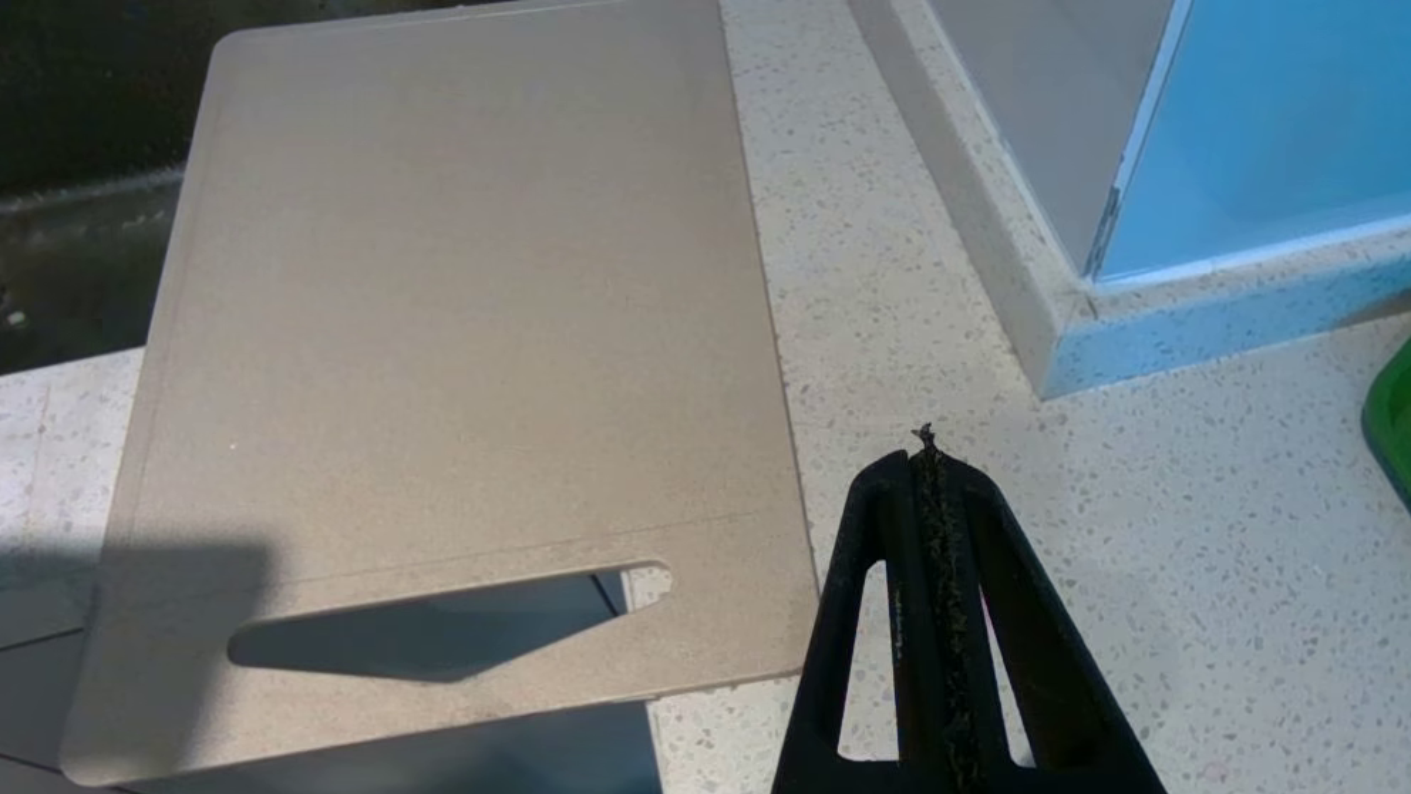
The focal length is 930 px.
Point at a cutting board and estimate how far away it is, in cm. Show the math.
Location: (461, 403)
Edges: (133, 416), (767, 312)
Span in the image = √((767 - 133)² + (416 - 312)²) = 642 px
Real span ≈ 24.4 cm
Distance from the camera = focal length · real span / span in the image = 930 · 24.4 / 642 = 35.3 cm
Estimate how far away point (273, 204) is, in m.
0.403
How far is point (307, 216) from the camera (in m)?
0.399
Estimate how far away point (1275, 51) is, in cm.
26.1
